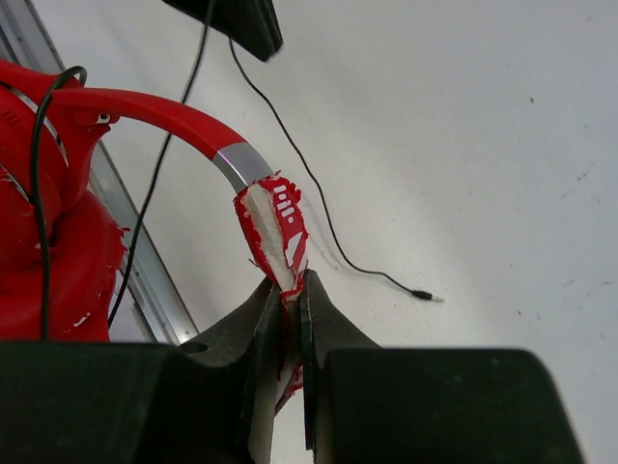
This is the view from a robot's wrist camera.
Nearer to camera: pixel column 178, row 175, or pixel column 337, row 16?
pixel column 178, row 175
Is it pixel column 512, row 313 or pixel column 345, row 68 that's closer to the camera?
pixel column 512, row 313
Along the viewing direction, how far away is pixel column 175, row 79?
45.1 centimetres
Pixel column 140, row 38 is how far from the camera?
46.3 centimetres
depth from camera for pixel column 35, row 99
13.6 centimetres
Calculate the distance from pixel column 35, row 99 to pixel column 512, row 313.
43.2 centimetres
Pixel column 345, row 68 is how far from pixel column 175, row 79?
20.7 centimetres
